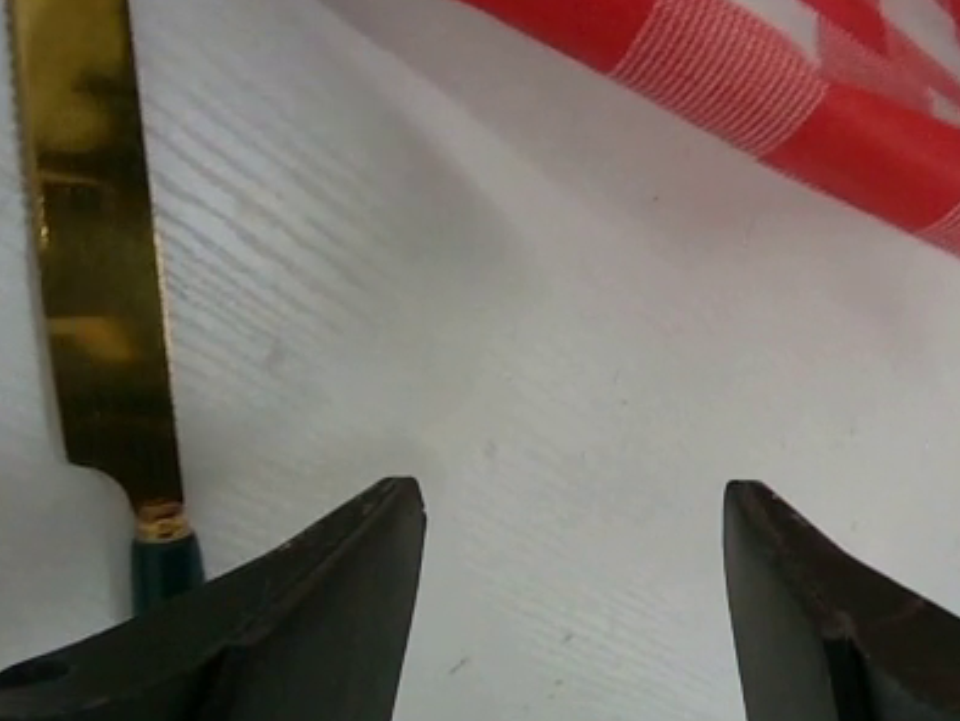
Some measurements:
Prompt: In a straight line, how far is the cloth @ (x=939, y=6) from the fingertips? No need to be exact. Spell it out.
Response: Eighteen centimetres

Prompt: In a straight line, how far is the gold knife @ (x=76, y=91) from the fingertips? No need to be exact. Spell it out.
Response: Nine centimetres

